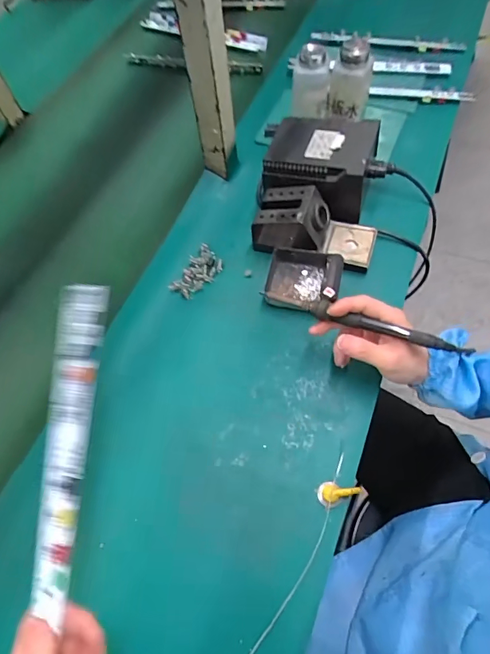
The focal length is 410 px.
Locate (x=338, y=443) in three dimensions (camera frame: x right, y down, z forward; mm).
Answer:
(102, 127, 443)

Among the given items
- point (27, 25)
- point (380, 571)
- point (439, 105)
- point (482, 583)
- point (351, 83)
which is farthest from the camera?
point (27, 25)

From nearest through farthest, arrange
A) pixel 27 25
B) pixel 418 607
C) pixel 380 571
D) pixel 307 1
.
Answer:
pixel 418 607, pixel 380 571, pixel 307 1, pixel 27 25

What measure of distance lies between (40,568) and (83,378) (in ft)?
0.489

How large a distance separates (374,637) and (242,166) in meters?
0.656

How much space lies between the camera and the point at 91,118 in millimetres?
784

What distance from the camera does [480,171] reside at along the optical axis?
148.6cm

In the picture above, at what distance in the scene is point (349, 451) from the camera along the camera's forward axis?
1.433 feet

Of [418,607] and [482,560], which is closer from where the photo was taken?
[482,560]

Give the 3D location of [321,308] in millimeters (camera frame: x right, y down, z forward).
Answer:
(83, -19, 437)

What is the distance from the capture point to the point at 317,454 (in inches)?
17.41

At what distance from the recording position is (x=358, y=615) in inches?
20.06

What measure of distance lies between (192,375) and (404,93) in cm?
59.4

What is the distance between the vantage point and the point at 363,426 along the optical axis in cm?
44.4

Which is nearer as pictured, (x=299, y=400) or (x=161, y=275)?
(x=299, y=400)

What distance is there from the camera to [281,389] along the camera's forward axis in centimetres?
47.9

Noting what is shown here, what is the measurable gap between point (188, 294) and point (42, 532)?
0.320 meters

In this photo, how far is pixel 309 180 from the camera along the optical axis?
1.753ft

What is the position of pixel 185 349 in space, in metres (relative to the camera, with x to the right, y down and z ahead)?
(-0.076, 0.029, 0.515)

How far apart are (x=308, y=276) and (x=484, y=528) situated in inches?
13.12

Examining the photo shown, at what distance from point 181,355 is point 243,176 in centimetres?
31.1

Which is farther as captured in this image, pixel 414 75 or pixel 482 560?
pixel 414 75

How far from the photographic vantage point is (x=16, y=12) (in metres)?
1.020
